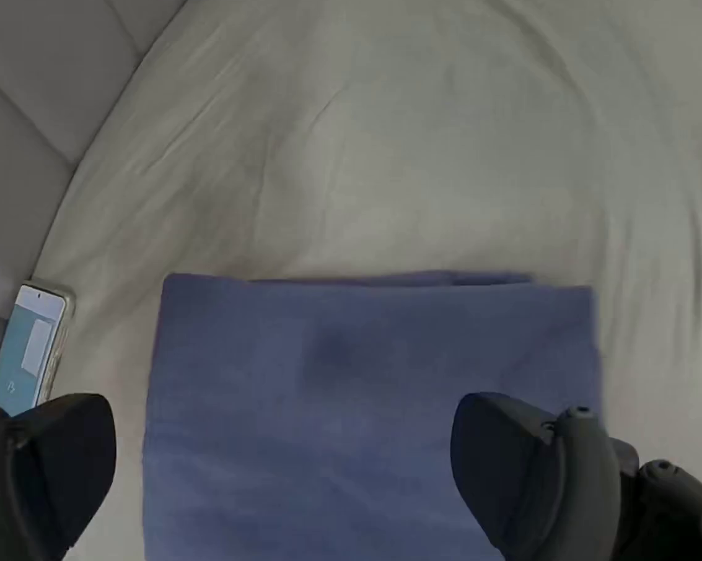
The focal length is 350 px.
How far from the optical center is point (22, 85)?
176mm

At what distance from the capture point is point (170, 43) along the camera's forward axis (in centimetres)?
30.4

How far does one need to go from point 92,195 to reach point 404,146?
26.1cm

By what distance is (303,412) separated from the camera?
17.8cm

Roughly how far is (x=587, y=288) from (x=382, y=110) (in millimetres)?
186

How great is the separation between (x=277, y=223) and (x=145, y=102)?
209mm

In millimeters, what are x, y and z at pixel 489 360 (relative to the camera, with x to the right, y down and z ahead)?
(76, 43, 182)

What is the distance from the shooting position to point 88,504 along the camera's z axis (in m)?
0.061

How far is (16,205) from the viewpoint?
0.204 metres

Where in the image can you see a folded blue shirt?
(362, 438)

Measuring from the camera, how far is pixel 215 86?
26.6cm

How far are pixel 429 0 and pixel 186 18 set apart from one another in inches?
11.52

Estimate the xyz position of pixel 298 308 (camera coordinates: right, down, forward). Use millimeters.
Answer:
(-28, 16, 192)

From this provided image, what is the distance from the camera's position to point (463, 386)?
18.0 cm

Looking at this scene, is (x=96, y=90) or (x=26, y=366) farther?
(x=96, y=90)

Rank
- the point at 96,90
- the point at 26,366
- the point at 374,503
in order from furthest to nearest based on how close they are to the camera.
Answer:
the point at 96,90 > the point at 26,366 > the point at 374,503

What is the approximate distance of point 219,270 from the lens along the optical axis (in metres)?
0.210

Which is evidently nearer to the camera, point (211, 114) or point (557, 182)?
point (557, 182)
